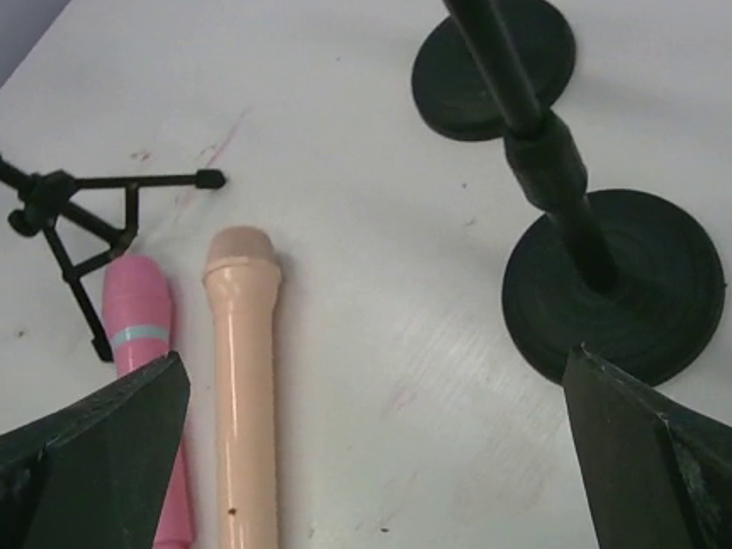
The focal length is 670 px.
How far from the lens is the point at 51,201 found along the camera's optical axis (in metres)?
0.464

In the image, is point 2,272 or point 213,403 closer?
point 213,403

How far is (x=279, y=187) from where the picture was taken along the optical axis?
1.607ft

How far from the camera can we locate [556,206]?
0.825 feet

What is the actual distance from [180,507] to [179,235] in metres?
0.212

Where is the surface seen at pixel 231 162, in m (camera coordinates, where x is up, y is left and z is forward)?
(0.088, 0.104, 0.528)

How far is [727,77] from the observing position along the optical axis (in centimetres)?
35.7

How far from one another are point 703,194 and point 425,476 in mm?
207

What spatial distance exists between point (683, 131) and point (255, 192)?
0.964 ft

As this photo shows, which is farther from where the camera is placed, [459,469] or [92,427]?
[459,469]

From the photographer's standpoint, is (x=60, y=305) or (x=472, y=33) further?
(x=60, y=305)

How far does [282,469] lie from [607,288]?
0.689 feet

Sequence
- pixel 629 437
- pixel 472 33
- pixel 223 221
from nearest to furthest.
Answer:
pixel 629 437, pixel 472 33, pixel 223 221

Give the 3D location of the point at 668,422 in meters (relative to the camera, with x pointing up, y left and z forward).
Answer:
(-0.022, -0.045, 0.097)

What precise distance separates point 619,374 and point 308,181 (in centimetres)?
37.7

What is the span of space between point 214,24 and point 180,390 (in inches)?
21.48

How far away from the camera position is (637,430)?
0.102 metres

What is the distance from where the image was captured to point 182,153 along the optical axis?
1.848 ft

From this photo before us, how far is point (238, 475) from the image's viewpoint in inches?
14.37

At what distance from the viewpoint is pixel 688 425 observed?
9.5 cm

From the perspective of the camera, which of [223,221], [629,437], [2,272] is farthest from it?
[2,272]

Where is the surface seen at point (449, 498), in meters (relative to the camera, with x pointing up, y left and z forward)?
(-0.114, -0.042, 0.336)

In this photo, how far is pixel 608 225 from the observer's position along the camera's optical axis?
0.339m
